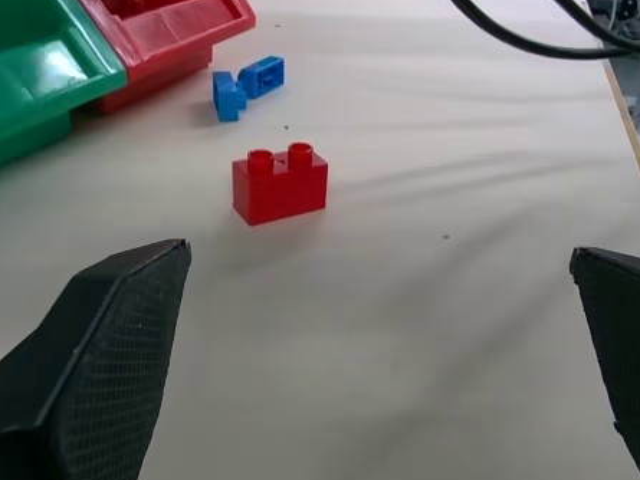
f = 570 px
Which is closer: the red block seen at 275,186, the blue block seen at 230,99? Reply in plain English. Checking the red block seen at 275,186 against the blue block seen at 230,99, the one with less depth is the red block.
The red block seen at 275,186 — how wide is it in reality? Measure in inches. Reply in plain English. The red block seen at 275,186 is approximately 0.9 in in width.
Report the longest visible dimension of the red block seen at 275,186. Measure in inches. Reply in plain English. A ruler laid along the red block seen at 275,186 would read about 1.4 in.
